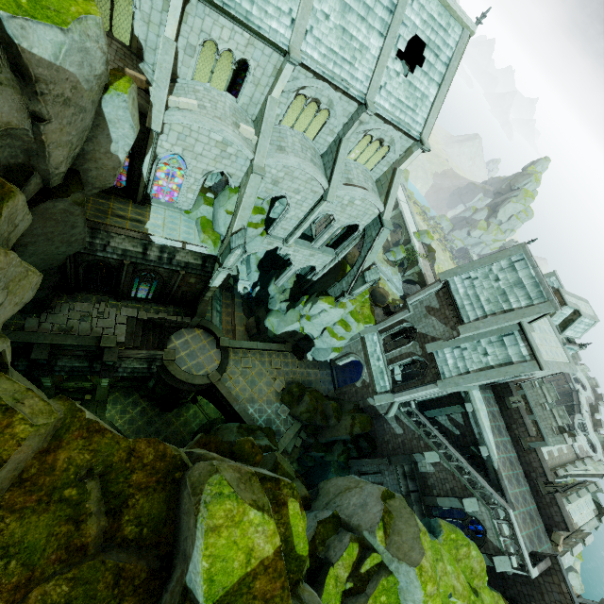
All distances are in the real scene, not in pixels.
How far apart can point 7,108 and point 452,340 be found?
27584 millimetres

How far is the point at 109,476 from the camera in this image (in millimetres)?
8867

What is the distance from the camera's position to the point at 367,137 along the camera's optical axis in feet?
94.0

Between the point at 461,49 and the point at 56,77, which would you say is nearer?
the point at 56,77

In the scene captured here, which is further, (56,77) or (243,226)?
(243,226)

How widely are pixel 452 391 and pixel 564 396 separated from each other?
58999 mm

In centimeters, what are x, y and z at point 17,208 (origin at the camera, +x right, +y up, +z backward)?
(-957, 316, -1016)

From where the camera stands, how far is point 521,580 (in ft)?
69.1

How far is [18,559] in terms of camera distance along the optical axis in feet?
23.4

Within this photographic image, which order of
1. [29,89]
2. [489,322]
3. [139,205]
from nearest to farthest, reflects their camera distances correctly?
[29,89], [139,205], [489,322]

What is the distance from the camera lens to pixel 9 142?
10.0 metres

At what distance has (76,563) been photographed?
7.53m

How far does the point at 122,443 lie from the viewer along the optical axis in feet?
30.4

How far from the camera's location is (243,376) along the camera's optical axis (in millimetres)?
29062

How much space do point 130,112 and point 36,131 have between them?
11.7 ft

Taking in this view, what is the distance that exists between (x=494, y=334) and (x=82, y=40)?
2740 cm

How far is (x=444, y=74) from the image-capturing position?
21.9 m

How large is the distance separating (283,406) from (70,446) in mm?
22499

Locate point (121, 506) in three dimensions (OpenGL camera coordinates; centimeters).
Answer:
(-523, -591, -874)

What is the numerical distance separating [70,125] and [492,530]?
105 ft

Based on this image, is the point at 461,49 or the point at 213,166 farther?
the point at 461,49

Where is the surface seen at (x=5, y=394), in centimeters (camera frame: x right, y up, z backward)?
(-779, -241, -792)

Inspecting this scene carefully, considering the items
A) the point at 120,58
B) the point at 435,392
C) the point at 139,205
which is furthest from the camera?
the point at 435,392
